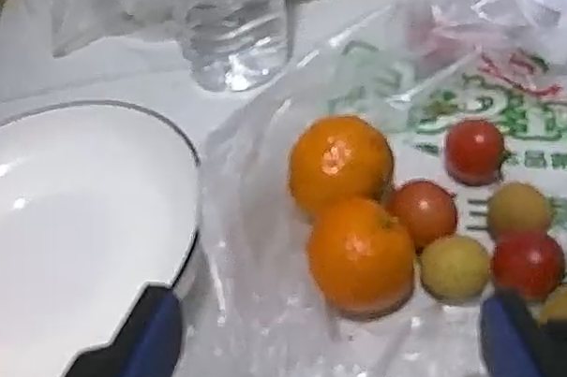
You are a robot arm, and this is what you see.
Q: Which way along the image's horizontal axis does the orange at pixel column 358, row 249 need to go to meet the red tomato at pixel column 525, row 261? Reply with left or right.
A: Right
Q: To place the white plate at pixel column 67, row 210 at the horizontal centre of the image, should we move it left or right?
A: Right
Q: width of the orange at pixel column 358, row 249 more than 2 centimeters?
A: Yes
